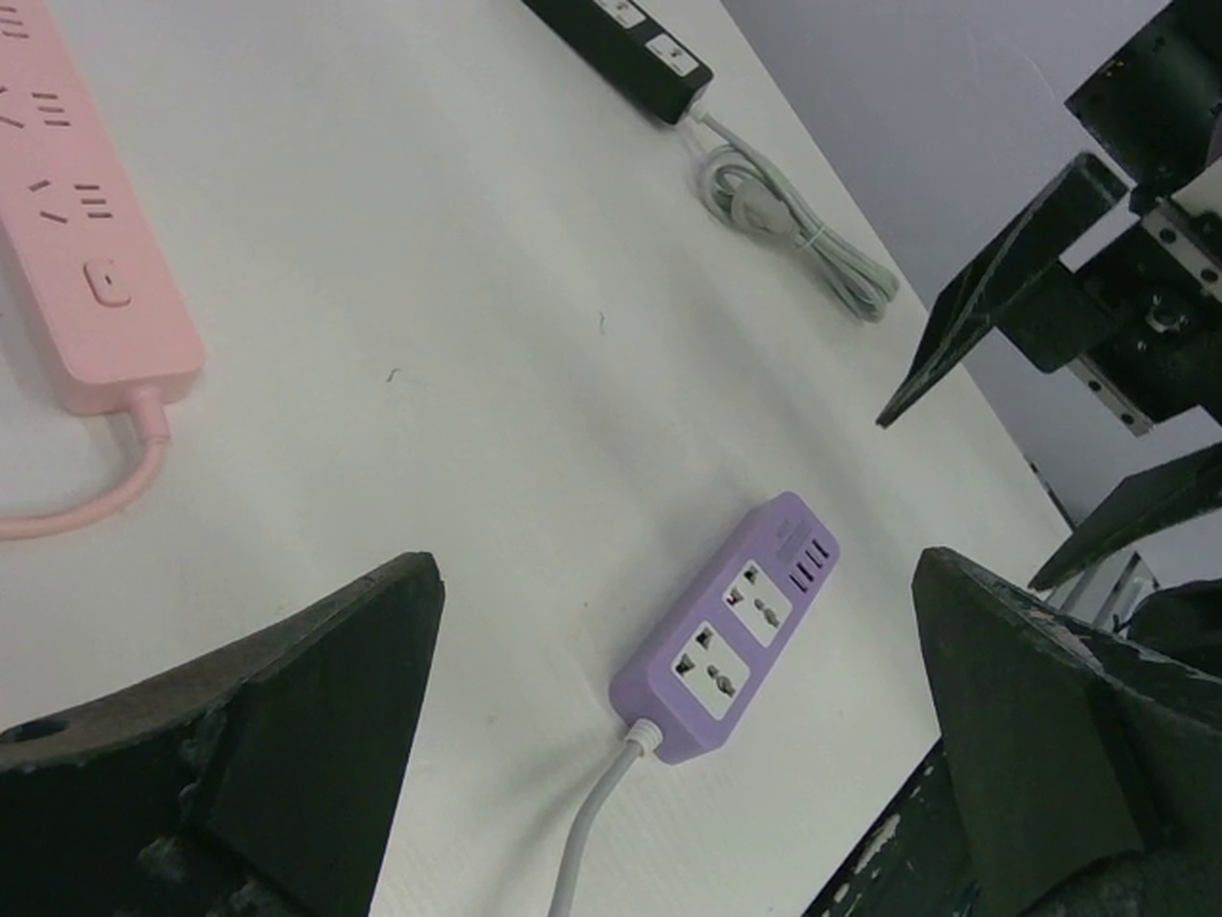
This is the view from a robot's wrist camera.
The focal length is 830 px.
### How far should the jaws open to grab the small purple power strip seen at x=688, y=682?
5 cm

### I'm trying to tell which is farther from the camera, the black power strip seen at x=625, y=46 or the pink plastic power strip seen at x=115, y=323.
the black power strip

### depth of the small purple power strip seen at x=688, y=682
36 cm

